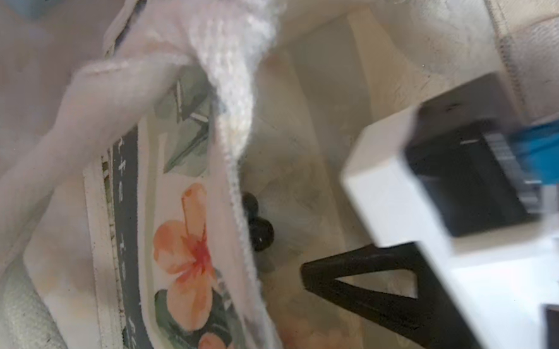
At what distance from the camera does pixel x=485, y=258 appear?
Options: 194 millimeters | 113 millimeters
113 millimeters
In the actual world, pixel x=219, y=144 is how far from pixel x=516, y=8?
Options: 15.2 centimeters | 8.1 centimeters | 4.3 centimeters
15.2 centimeters
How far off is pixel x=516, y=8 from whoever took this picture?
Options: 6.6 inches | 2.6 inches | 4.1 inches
6.6 inches
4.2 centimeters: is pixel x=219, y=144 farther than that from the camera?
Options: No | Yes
Yes
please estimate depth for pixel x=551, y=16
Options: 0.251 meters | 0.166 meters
0.166 meters
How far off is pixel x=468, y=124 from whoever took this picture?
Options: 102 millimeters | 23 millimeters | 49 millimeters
102 millimeters
